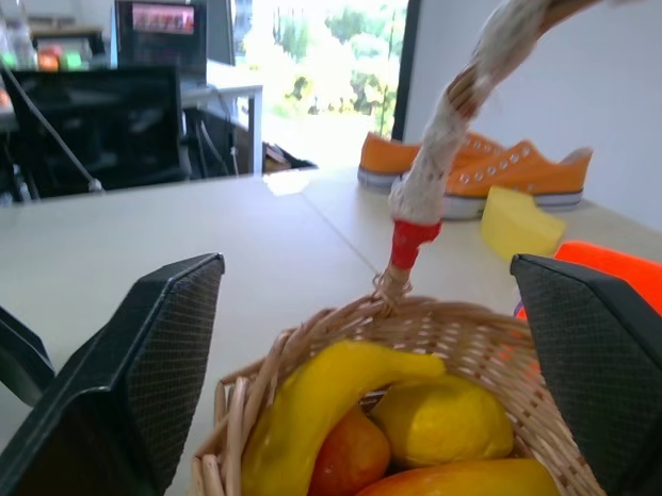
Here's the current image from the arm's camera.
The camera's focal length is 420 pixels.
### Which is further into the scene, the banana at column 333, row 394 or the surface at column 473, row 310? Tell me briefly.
It would be the surface at column 473, row 310.

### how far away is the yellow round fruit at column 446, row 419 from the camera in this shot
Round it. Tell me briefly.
That's 0.21 meters.

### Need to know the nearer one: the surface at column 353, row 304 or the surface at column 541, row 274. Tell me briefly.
Closer: the surface at column 541, row 274

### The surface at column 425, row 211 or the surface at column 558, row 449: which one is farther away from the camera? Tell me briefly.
The surface at column 558, row 449, it's more distant.

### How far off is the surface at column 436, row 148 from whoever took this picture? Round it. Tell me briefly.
It's roughly 0.17 meters from the lens.

